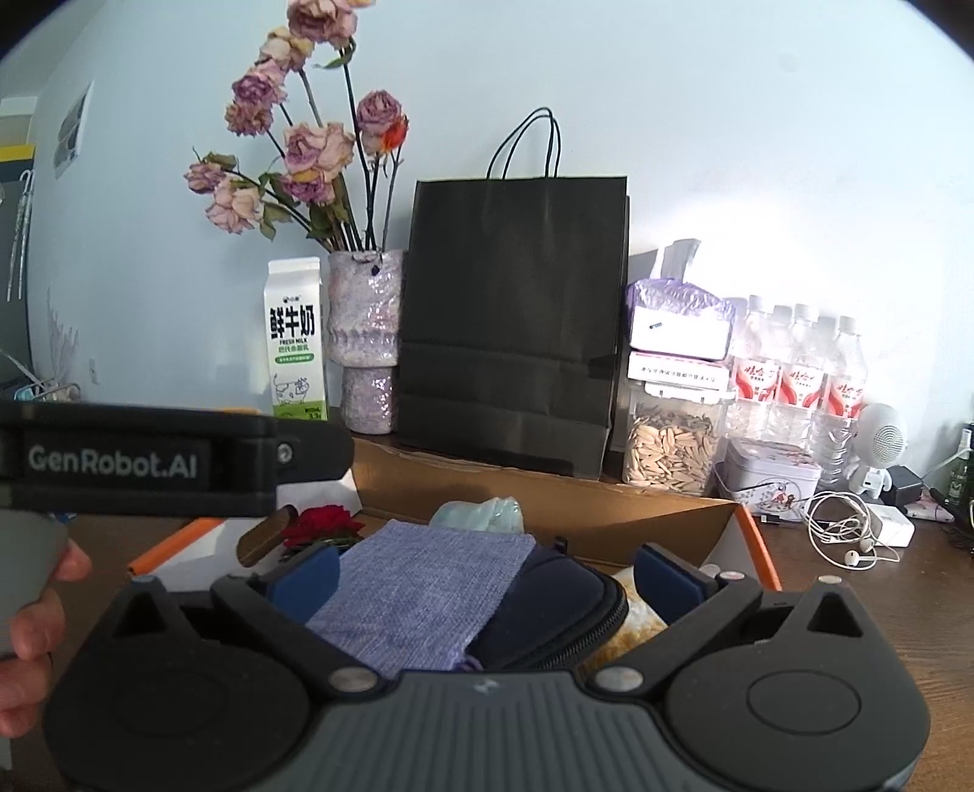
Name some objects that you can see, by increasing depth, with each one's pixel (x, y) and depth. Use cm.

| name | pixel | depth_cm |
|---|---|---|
| blue cloth | [407, 596] | 19.8 |
| red flower | [315, 524] | 28.6 |
| cardboard box | [603, 525] | 33.2 |
| red flower | [395, 136] | 34.8 |
| cardboard box | [682, 372] | 39.2 |
| cardboard box | [654, 331] | 40.6 |
| clear plastic bottle | [825, 326] | 42.9 |
| clear plastic bottle | [833, 425] | 43.6 |
| clear plastic jar | [674, 434] | 44.5 |
| clear plastic bottle | [781, 314] | 45.0 |
| clear plastic bottle | [756, 370] | 45.4 |
| clear plastic bottle | [791, 415] | 45.8 |
| black paper bag | [511, 338] | 49.1 |
| milk carton | [293, 317] | 51.6 |

